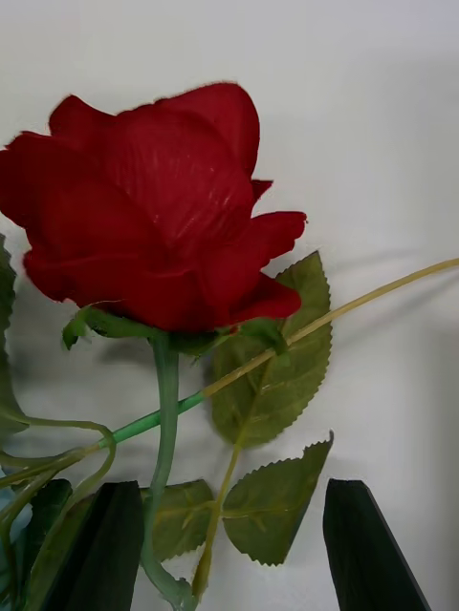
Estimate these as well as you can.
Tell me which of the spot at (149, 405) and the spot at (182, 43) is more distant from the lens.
the spot at (182, 43)
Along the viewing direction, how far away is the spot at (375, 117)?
about 17.2 cm
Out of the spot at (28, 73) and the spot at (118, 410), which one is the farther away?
the spot at (28, 73)
